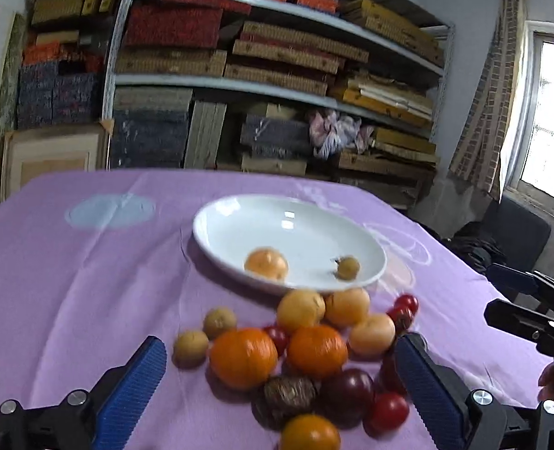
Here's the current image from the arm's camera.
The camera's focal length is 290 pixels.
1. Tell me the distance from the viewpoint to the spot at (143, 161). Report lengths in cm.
Approximately 133.2 cm.
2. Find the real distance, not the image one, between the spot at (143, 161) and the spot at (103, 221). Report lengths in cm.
Approximately 108.0 cm.
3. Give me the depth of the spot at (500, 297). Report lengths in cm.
Approximately 40.1 cm.
